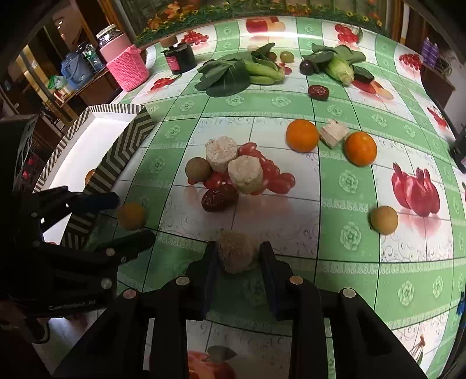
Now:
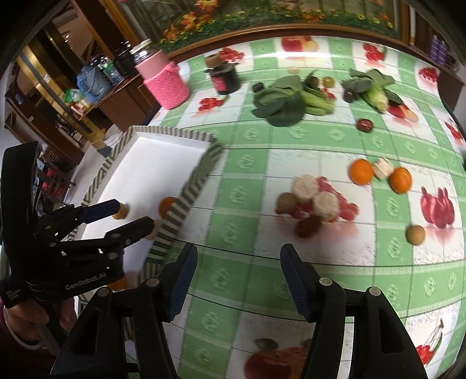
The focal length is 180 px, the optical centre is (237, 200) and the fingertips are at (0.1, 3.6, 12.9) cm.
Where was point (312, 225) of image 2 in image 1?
[226, 197]
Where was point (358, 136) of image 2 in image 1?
[309, 103]
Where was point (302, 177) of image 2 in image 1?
[218, 139]
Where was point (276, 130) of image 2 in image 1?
[212, 100]
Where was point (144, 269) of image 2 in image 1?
[65, 240]
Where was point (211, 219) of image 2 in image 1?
[129, 191]
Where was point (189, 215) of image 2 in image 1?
[113, 188]
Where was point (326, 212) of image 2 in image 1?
[240, 178]
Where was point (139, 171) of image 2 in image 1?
[86, 150]
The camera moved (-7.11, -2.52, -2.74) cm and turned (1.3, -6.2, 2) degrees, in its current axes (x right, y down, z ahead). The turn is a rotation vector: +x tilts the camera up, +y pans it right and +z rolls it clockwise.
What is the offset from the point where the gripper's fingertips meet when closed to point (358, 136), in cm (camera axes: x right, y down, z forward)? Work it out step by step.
Match in image 1: (309, 103)
Lens distortion: large, but it mostly cancels out here
With the camera's turn undone = (309, 103) rotated by (-1.3, 6.2, -2) degrees = (328, 101)
Parallax in y = 101 − 136 = -35 px
Pixels from centre = 101 − 200 = -99 px
Depth = (focal length × move down − pixels from centre × move ahead) ÷ parallax = (180 × (-2.52) − (-99) × (-2.74)) ÷ (-35) = (-453.6 − 271.26) ÷ (-35) = -724.86 ÷ (-35) = 20.7 cm
Right of the camera ≈ 17.7 cm
Down from the camera ≈ -9.5 cm
From the fingertips = (right, down, depth) − fingertips = (17.7, -9.5, 20.7) − (0.1, 3.6, 12.9) = (17.6, -13.1, 7.8) cm
If I closed now, would that point be between the fingertips? no
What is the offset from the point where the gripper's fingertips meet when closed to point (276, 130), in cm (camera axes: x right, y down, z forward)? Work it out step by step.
Match in image 1: (212, 100)
Lens distortion: too large to triangulate
Estimated depth ≈ 24.6 cm
Right of the camera ≈ 5.7 cm
Down from the camera ≈ -10.4 cm
From the fingertips = (right, down, depth) − fingertips = (5.7, -10.4, 24.6) − (0.1, 3.6, 12.9) = (5.6, -14.0, 11.7) cm
If I closed now, would that point be between the fingertips? no
